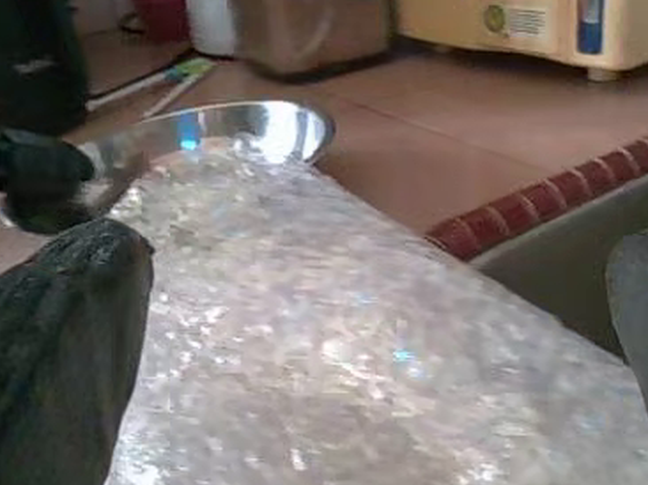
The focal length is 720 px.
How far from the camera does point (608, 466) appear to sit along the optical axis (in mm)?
148

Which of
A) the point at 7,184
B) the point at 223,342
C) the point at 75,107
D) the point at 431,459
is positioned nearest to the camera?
the point at 431,459

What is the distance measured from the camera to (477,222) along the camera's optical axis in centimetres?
32.8

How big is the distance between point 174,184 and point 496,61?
1.223 feet

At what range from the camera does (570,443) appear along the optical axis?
0.154 meters

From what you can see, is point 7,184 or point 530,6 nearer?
point 7,184

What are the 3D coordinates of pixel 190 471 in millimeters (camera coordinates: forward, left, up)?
(178, 33, -57)

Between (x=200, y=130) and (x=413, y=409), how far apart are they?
0.880 feet

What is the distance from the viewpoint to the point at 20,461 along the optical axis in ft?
0.204

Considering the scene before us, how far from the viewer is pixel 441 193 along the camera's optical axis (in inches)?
14.04

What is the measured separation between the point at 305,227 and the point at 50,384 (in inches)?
6.27

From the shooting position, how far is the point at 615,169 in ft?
1.197

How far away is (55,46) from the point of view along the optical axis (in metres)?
0.499

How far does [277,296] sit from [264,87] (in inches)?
14.56

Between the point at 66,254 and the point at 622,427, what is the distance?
126 millimetres

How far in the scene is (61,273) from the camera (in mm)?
79

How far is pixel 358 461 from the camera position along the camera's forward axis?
0.167 metres

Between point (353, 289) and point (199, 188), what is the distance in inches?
2.54

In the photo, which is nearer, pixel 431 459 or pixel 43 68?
pixel 431 459

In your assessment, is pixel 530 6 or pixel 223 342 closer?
pixel 223 342

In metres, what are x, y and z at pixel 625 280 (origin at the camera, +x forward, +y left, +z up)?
(0.095, -0.041, -0.005)

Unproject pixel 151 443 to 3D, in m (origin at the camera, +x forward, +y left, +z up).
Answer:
(0.189, 0.046, -0.053)

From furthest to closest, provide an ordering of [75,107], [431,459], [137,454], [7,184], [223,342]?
1. [75,107]
2. [7,184]
3. [223,342]
4. [137,454]
5. [431,459]
